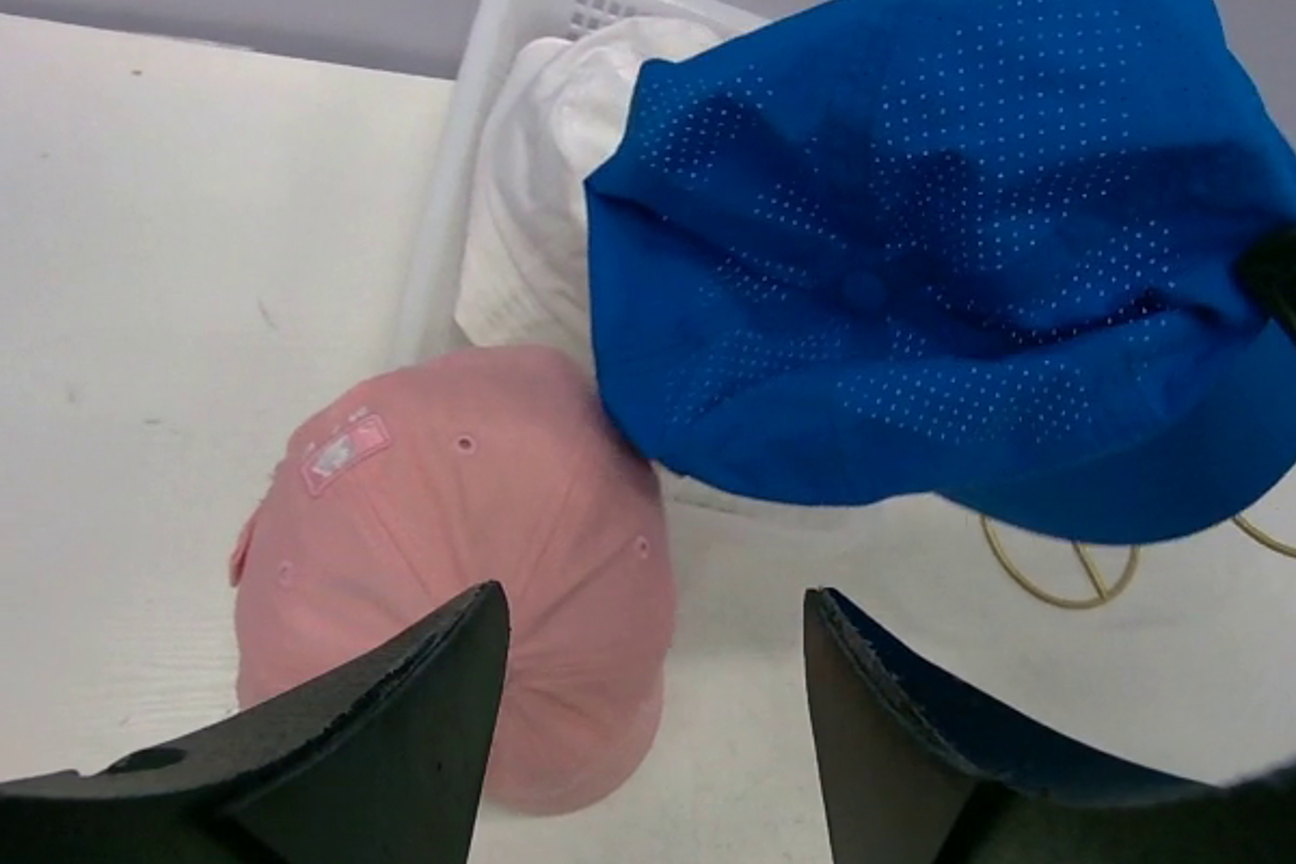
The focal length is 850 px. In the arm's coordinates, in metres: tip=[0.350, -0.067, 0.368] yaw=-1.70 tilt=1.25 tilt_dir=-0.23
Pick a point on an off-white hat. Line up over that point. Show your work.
Off-white hat: pixel (541, 191)
Spot straight below the gripper: (544, 693)
Offset right in the picture ~ -0.009 m
Offset up in the picture ~ 0.256 m
Picture right, in the arm's axes = (cos(yaw), sin(yaw)) = (cos(-1.70), sin(-1.70)) = (-0.129, -0.992)
Picture up, in the arm's axes = (-sin(yaw), cos(yaw)) = (0.992, -0.129)
Move = offset right * picture right + offset up * picture up = -0.009 * (-0.129, -0.992) + 0.256 * (0.992, -0.129) = (0.255, -0.024) m
New position = tip + move = (0.350, -0.067) + (0.255, -0.024) = (0.605, -0.091) m
Distance to move = sqrt(0.255**2 + (-0.024)**2) = 0.256 m
Lined up before moving (within 0.02 m)? 0.256 >= 0.02, so no
